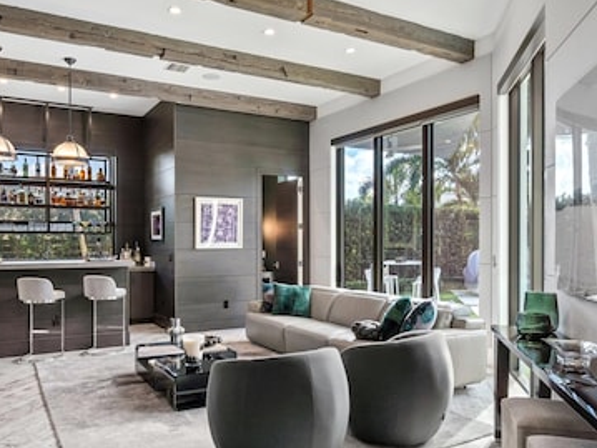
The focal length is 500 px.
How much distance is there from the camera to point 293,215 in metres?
8.76

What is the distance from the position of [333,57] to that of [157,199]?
369 centimetres

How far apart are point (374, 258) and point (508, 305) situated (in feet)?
8.20

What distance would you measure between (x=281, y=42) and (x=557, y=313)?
4010 millimetres

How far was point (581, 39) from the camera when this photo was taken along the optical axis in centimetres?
288

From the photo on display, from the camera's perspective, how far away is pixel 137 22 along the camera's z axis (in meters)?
4.97

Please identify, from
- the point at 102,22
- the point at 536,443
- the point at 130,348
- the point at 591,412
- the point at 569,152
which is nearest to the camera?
the point at 591,412

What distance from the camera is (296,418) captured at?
2.65m

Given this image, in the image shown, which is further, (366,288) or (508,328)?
(366,288)

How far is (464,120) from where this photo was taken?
6.09 meters

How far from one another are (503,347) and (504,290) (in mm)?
1861

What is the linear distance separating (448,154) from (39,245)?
21.3 feet

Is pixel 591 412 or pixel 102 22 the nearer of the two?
pixel 591 412

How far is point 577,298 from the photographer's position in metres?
2.93

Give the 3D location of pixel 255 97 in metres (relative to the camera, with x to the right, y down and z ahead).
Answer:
(-0.70, -1.95, 7.78)

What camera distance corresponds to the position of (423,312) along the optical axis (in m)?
4.43

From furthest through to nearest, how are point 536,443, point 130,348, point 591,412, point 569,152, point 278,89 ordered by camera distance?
point 278,89
point 130,348
point 569,152
point 536,443
point 591,412

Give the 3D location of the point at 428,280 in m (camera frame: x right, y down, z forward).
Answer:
(1.60, 0.72, 6.43)

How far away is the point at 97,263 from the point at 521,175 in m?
4.89

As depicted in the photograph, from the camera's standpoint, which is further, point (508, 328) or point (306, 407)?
point (508, 328)

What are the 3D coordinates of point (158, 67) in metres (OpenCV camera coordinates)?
(-1.80, -1.98, 6.28)

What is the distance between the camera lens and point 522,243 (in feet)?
15.4

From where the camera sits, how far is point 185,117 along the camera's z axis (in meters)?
7.49
